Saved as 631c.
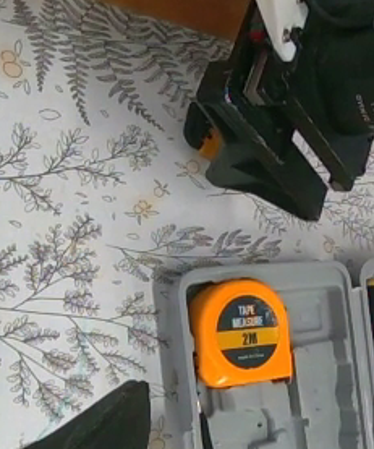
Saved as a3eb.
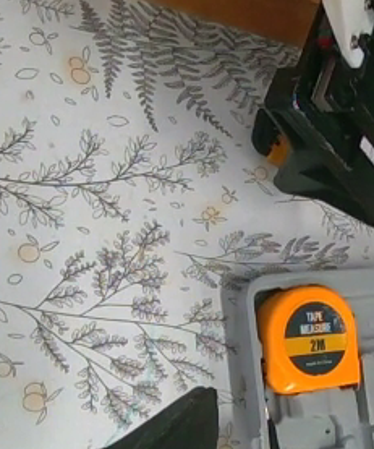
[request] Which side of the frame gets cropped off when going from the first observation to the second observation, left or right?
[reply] Right
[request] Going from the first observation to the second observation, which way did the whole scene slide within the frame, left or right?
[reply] Right
